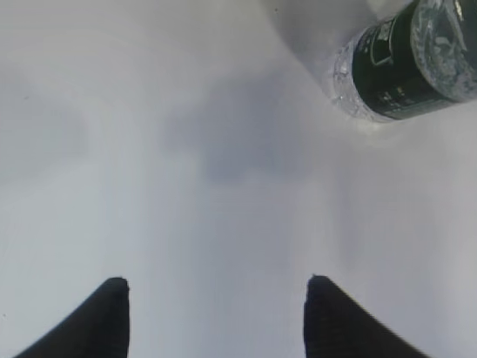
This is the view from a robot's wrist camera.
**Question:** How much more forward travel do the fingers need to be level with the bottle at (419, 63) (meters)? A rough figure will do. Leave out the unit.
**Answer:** 0.10

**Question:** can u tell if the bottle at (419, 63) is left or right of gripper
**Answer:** right

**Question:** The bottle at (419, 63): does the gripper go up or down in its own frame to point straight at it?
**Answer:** up

